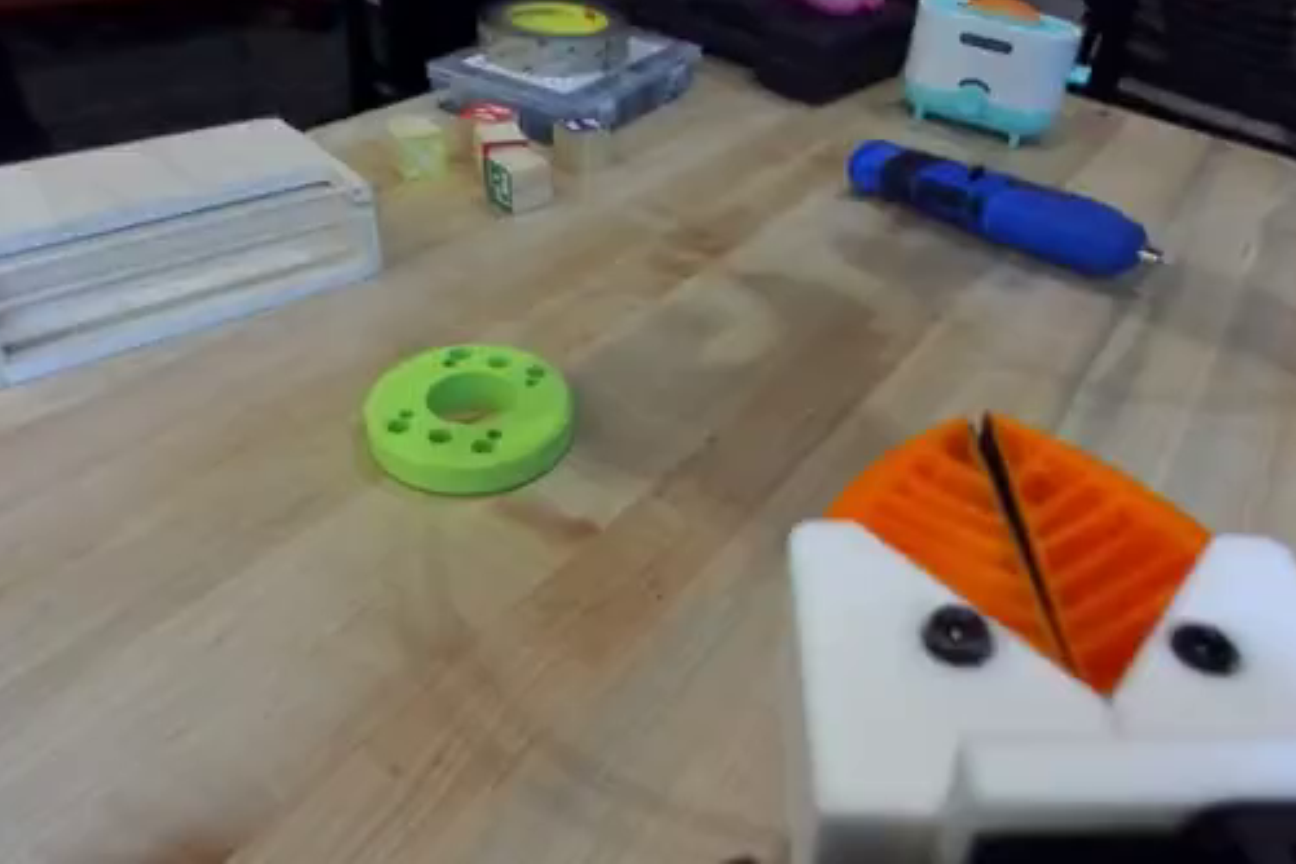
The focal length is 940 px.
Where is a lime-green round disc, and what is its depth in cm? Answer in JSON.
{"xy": [469, 410], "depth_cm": 43.5}
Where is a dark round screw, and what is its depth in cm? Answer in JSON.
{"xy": [958, 640], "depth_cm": 11.0}
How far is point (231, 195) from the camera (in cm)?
47.5
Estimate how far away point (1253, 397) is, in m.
0.524
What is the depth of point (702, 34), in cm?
84.0
